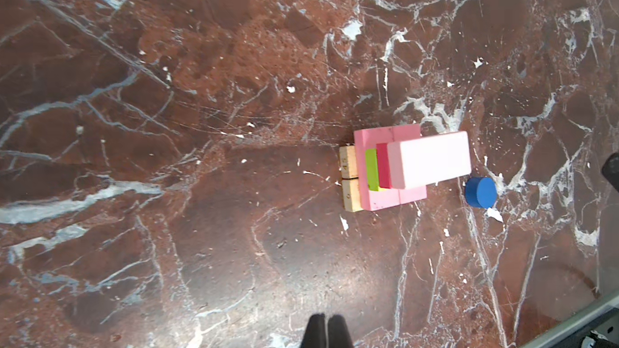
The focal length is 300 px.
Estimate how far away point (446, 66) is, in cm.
31.2
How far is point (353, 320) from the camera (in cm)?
26.0
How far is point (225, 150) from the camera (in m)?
0.219
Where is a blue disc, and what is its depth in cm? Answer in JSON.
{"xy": [480, 190], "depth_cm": 30.8}
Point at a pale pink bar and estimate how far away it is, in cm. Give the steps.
Pixel: (432, 158)
Edge pixels: (425, 137), (433, 182)
Apparent size = sqrt((433 - 425)^2 + (182 - 137)^2) = 46 px
Actual size: about 2.9 cm
Distance from the camera = focal length * actual size / apparent size = 300 * 2.9 / 46 = 18.9 cm
